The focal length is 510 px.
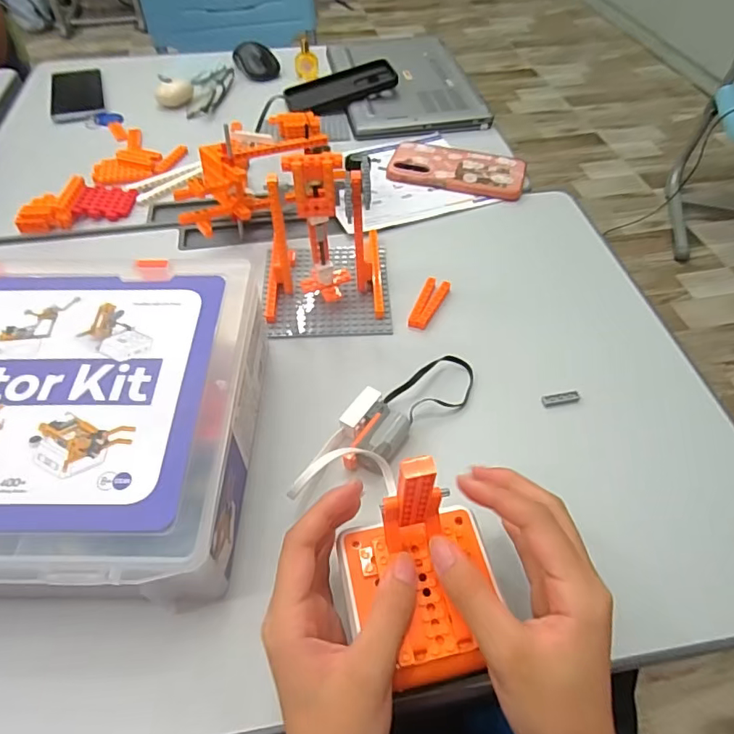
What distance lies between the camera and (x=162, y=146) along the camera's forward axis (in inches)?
27.25

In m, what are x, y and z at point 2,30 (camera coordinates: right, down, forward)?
(-0.663, -0.613, 0.932)

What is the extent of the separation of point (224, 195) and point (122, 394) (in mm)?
289

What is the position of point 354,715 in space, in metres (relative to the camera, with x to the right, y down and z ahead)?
(-0.006, 0.157, 0.231)

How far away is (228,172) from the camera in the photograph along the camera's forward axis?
0.521 meters

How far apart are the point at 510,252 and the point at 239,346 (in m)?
0.340

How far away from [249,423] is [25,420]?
146mm

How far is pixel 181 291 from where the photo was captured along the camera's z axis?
0.386 m

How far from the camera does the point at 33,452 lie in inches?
11.95

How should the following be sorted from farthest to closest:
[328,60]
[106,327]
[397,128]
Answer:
1. [328,60]
2. [397,128]
3. [106,327]

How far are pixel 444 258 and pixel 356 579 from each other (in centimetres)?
36.4

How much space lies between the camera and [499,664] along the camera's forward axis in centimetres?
23.8

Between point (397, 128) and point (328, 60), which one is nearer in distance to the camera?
point (397, 128)

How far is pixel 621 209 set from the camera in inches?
65.00

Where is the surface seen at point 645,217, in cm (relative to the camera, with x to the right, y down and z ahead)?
(86.7, -46.6, 159.5)

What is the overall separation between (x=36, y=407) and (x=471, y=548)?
0.281 metres

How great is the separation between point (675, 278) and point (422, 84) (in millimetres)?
1072

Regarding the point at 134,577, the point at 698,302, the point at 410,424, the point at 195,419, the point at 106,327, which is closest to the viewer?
the point at 134,577

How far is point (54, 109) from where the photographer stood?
72.4 cm

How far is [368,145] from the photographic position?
70.6cm

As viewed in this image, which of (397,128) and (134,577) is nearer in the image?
(134,577)

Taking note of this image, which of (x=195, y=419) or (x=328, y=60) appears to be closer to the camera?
(x=195, y=419)

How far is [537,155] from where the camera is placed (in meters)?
1.800
